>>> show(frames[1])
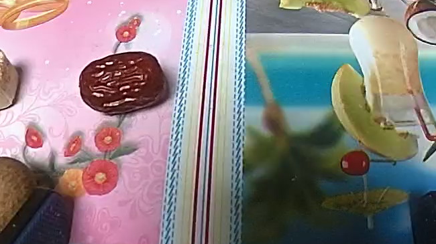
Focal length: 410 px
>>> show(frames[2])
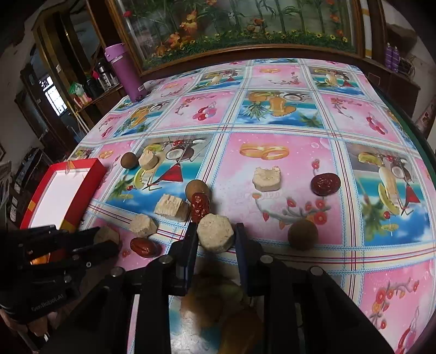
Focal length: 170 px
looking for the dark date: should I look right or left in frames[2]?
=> right
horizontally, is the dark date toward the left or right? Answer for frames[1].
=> left
